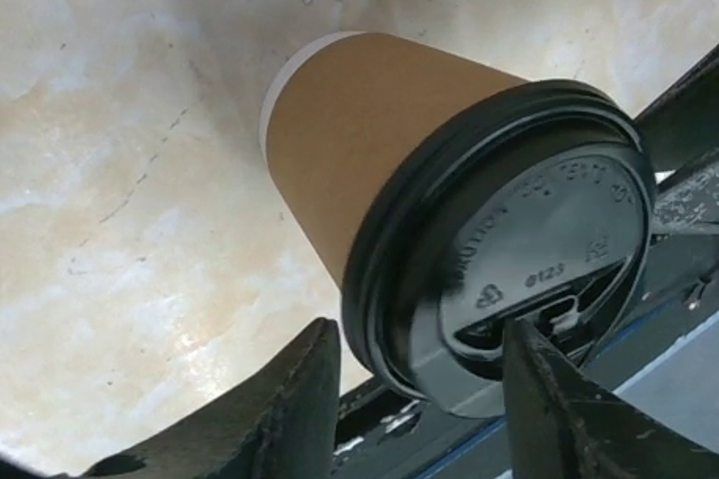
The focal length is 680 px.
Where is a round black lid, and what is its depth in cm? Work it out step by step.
Pixel: (503, 234)
Edge pixels: (378, 374), (630, 122)
Size in pixels = sqrt((630 - 378)**2 + (374 - 122)**2) = 356 px
Actual size ~ 8.4 cm
Depth = focal length * actual size / size in pixels = 680 * 8.4 / 356 = 16.0 cm
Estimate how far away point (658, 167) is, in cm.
20.4
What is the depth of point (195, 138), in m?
0.208
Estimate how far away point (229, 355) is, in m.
0.261
